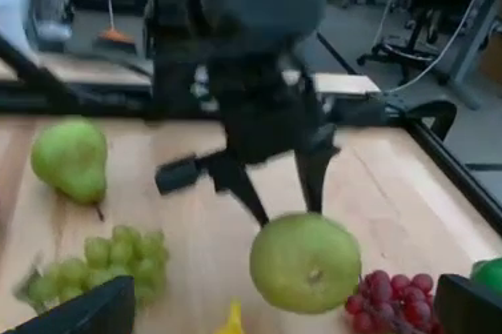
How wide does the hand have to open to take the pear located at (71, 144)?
I'd estimate 7.0 cm.

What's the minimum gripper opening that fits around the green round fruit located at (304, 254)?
It's about 7.6 cm across.

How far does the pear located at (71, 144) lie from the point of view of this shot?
It's about 41.2 cm away.

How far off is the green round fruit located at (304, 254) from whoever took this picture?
Looks like 28.5 cm.

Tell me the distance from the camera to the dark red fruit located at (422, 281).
That's 37.1 cm.

